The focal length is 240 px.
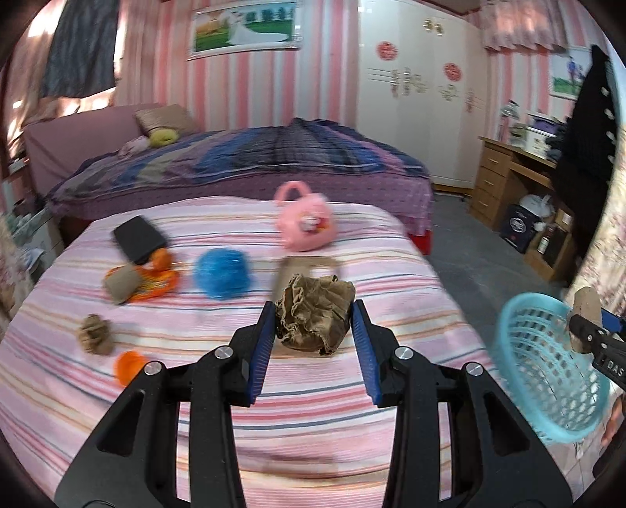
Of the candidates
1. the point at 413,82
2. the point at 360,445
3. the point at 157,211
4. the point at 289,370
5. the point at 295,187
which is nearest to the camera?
the point at 360,445

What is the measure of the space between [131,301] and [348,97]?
2855 millimetres

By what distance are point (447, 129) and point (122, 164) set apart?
9.105 ft

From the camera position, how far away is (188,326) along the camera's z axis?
0.226 metres

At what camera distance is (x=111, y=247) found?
1.100 feet

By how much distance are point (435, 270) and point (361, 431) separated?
118.2 centimetres

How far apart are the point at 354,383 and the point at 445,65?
278.2 cm

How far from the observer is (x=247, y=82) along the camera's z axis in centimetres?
217.8

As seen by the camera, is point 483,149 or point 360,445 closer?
point 360,445

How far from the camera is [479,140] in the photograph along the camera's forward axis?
2031 mm

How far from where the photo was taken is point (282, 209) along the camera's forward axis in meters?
0.340

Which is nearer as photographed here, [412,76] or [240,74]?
[412,76]

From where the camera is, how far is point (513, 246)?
1392 millimetres

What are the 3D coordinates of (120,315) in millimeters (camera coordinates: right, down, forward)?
(-237, 83, 220)

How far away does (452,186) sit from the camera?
2318 mm

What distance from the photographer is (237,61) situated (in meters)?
2.022

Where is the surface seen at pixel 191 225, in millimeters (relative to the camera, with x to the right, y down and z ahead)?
(-216, -42, 394)
